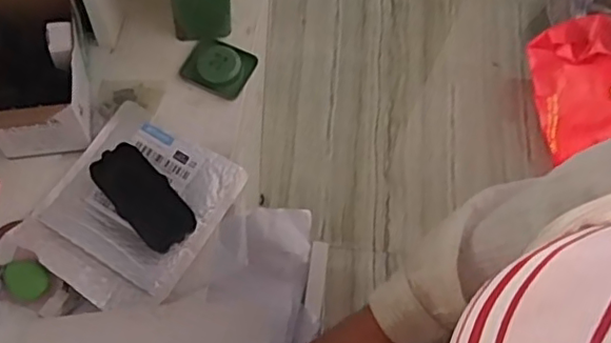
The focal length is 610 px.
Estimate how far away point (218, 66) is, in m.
0.640
